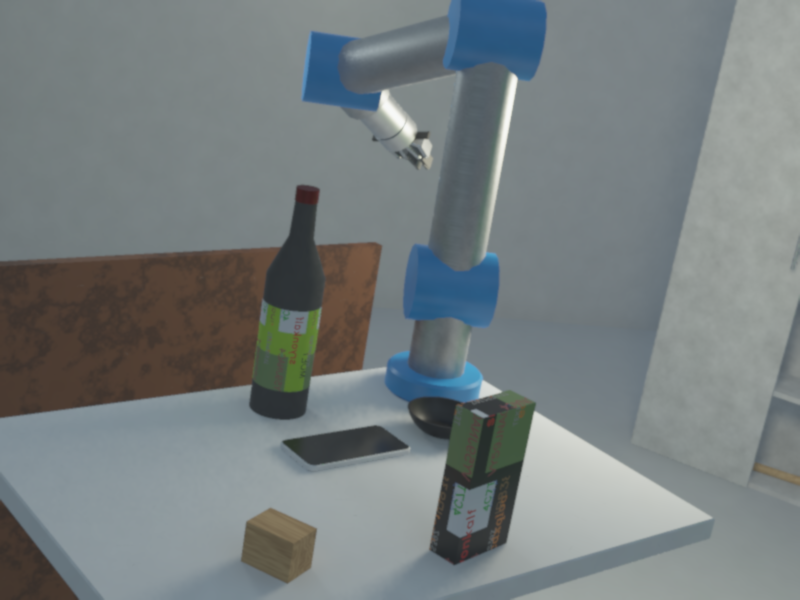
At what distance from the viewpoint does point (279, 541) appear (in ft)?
3.937

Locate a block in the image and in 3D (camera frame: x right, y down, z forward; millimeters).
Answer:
(278,545), at (-120, 243, 1202)

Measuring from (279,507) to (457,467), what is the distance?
0.714 ft

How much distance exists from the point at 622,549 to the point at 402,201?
2.834m

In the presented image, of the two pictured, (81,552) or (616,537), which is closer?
(81,552)

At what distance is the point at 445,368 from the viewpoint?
5.565 ft

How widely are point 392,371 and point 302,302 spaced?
237mm

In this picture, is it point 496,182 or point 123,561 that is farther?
point 496,182

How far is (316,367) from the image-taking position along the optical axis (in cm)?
201.3

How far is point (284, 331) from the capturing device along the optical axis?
153.1 centimetres

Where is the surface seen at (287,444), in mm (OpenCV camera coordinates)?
(-138, 177, 1485)

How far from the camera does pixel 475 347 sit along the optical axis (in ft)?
13.233

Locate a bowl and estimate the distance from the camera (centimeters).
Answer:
(433, 415), 164.1 centimeters

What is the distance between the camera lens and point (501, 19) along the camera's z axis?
1.555 metres

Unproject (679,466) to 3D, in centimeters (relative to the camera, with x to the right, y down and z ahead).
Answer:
(77.9, 46.4, 337.6)

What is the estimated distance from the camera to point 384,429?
157.3cm

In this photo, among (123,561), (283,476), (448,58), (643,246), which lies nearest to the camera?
(123,561)

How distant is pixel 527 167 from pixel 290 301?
2.782 metres

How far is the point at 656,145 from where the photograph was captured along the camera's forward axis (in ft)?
14.011
